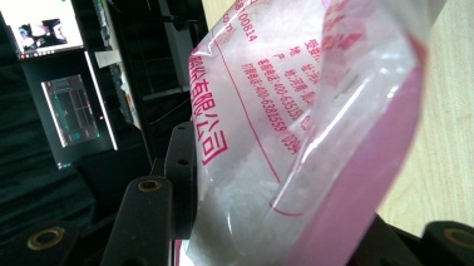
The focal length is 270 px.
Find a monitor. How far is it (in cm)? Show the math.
Pixel: (36, 15)
Edge pixels: (6, 28), (75, 13)
Size in pixels = √((75 - 6)² + (28 - 13)²) = 71 px
Physical size ≈ 38.3 cm
Distance from the camera = focal length × physical size / size in pixels = 270 × 38.3 / 71 = 145.6 cm
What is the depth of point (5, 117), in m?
2.002
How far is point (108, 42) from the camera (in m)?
1.367
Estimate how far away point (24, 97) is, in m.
2.017
